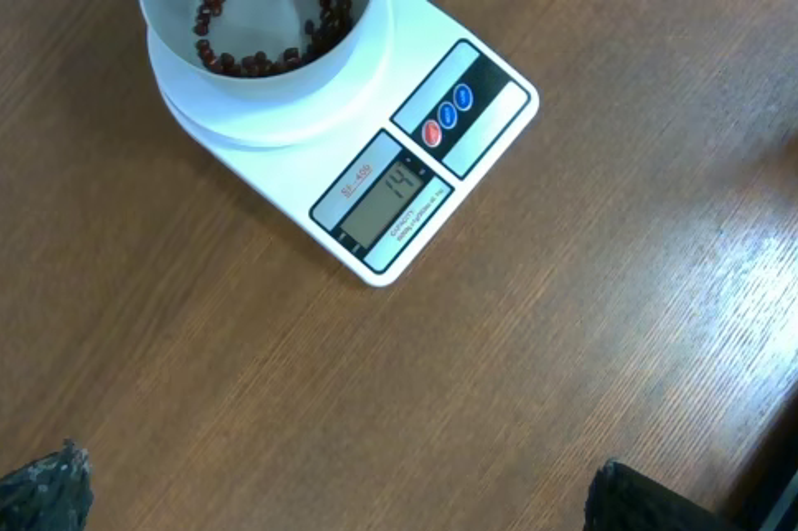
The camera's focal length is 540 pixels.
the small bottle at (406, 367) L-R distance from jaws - not in view
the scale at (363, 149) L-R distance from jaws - 9 millimetres to the right
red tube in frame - no
